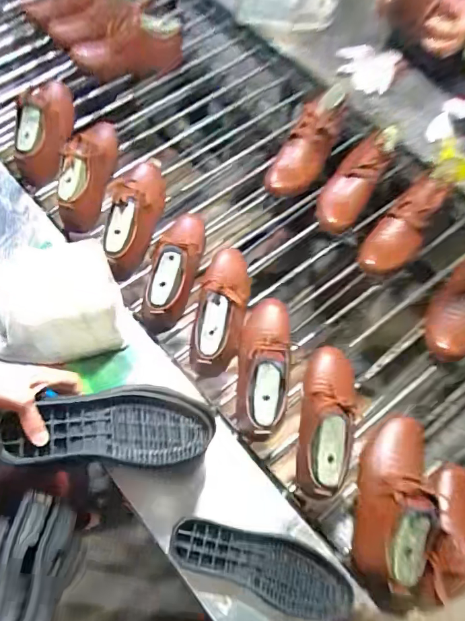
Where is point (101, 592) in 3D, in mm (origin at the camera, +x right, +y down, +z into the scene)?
(-418, 902, 1233)

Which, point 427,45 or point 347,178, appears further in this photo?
point 427,45

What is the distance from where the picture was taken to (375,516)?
0.694 metres

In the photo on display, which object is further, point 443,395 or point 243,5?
point 243,5

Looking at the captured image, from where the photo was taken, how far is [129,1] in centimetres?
110.5

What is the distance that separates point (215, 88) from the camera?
1286 millimetres

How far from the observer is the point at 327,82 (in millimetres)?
1279

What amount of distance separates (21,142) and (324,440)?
901mm

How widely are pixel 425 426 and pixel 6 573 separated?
0.833 m

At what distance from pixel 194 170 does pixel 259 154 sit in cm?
25.2

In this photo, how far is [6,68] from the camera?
3.928ft

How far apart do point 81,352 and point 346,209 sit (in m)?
0.673

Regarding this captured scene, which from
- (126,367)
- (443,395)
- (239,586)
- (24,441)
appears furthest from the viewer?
(443,395)

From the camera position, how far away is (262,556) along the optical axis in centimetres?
65.0

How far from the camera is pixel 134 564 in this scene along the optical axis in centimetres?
124.5

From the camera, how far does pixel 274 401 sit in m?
0.719

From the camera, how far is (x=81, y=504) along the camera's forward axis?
1242mm

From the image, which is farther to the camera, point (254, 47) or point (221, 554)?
point (254, 47)

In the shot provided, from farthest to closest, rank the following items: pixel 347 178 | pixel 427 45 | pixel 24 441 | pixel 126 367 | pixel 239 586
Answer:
1. pixel 427 45
2. pixel 347 178
3. pixel 126 367
4. pixel 239 586
5. pixel 24 441

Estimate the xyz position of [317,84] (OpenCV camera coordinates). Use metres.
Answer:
(0.211, -0.577, 1.275)

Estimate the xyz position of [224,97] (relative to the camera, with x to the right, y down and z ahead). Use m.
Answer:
(-0.033, -0.566, 1.290)

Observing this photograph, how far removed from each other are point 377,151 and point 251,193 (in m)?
0.498

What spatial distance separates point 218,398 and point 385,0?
101.1cm
